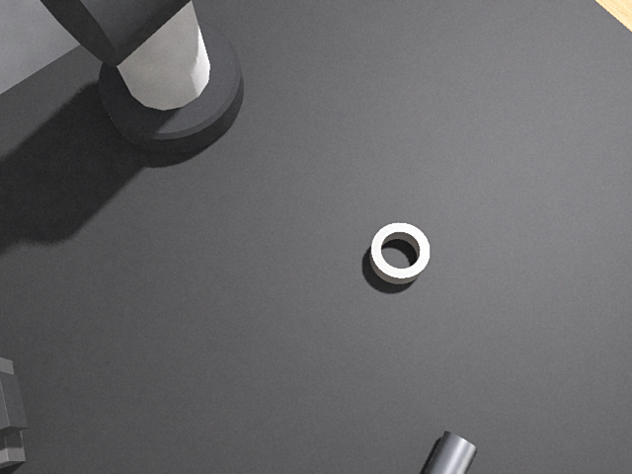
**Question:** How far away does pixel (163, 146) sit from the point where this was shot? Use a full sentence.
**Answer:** From the look of it, pixel (163, 146) is 54.4 cm from the camera.

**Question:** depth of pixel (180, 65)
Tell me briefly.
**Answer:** The camera sees pixel (180, 65) at a depth of 49.1 cm.

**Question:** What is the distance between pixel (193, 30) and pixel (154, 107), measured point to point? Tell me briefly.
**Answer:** The straight-line distance between pixel (193, 30) and pixel (154, 107) is 8.6 cm.

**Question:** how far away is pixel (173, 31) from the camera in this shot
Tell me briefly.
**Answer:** The picture puts pixel (173, 31) at a depth of 45.4 cm.

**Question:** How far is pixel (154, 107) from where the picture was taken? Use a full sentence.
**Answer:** In this image, the depth of pixel (154, 107) is roughly 53.5 cm.

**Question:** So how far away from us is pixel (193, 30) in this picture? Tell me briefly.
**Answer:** The camera is separated from pixel (193, 30) by 47.9 cm.

